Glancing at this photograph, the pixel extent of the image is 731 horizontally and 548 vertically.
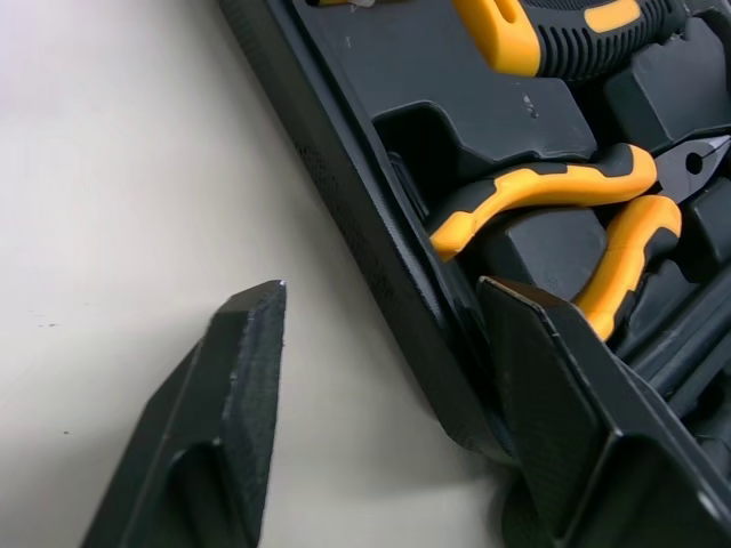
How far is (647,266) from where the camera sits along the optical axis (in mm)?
133

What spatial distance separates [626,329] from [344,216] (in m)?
0.082

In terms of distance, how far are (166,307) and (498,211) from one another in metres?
0.081

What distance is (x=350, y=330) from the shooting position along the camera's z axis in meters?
0.110

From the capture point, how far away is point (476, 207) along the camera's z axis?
105 millimetres

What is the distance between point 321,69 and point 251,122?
26mm

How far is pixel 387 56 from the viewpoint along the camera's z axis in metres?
0.109

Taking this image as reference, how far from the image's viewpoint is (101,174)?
0.331 ft

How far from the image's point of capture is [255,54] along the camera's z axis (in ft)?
0.376

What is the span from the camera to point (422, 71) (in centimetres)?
11.1

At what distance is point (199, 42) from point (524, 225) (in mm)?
97

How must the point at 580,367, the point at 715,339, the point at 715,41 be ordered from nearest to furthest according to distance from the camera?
1. the point at 580,367
2. the point at 715,339
3. the point at 715,41

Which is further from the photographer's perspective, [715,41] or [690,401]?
[715,41]

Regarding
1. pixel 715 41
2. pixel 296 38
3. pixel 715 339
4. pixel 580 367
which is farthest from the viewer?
pixel 715 41

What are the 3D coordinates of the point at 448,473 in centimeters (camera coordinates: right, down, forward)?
(2.1, 5.1, 11.2)

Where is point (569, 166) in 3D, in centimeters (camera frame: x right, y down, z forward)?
(5.7, -2.9, 12.3)

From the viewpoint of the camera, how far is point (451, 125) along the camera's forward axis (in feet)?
0.362

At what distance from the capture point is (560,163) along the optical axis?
124 mm

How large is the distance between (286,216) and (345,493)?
0.067m

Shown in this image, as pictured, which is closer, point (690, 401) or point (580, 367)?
point (580, 367)

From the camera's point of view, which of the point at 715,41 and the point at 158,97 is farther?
the point at 715,41

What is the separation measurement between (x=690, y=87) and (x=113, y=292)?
200mm

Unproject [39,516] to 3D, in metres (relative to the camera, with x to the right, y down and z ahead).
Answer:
(-0.059, 0.045, 0.081)
